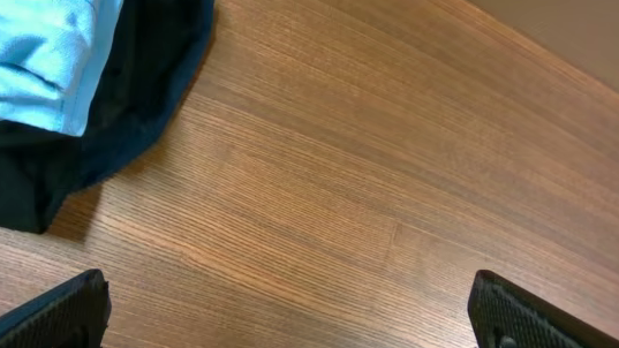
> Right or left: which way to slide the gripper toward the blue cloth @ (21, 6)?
Left
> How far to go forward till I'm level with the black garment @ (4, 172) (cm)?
10.9 centimeters
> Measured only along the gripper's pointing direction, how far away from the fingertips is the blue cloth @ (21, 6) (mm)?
107 millimeters
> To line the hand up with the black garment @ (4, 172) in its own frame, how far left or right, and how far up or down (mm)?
Left: 159 millimeters and down: 26 millimeters
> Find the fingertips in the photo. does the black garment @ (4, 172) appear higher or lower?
Higher
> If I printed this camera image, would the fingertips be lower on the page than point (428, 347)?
No
